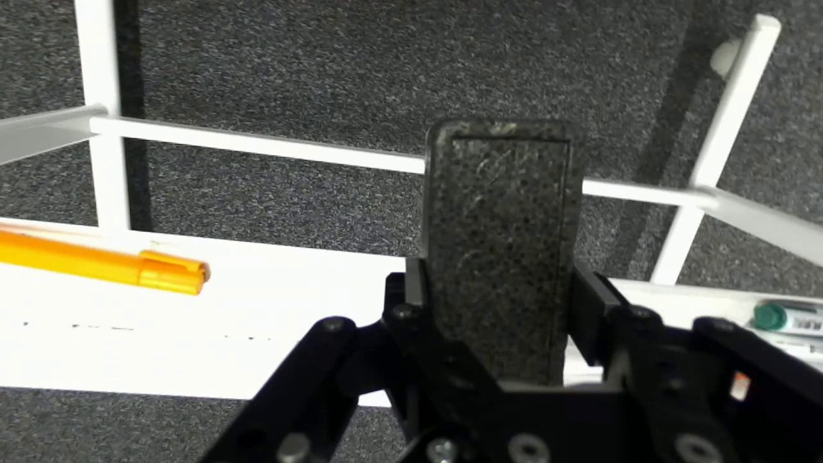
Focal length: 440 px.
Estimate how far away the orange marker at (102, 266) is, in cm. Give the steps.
Actual size ~ 1.7 cm
Edges: (100, 280), (105, 249)
Size in pixels = sqrt((105 - 100)**2 + (280 - 249)**2) = 31 px
Distance from the camera = focal length * actual size / size in pixels = 440 * 1.7 / 31 = 24.1 cm
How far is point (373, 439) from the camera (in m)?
1.34
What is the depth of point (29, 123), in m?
0.66
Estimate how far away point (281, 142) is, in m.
0.84
